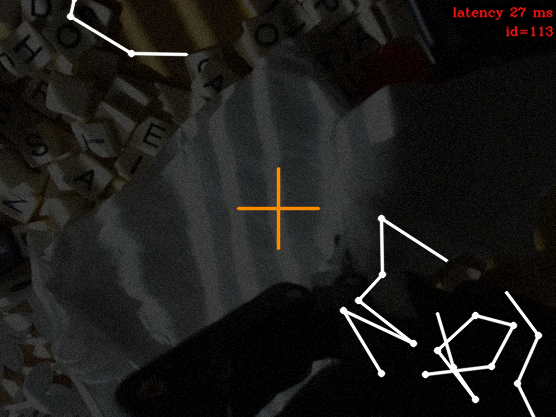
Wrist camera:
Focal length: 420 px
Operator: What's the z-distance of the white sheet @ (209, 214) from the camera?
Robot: 8.3 inches
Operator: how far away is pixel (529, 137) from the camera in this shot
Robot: 6.2 inches
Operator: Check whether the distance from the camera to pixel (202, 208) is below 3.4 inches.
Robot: no
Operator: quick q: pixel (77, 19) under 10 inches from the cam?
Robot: yes
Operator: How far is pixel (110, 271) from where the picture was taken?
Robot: 8.3 inches
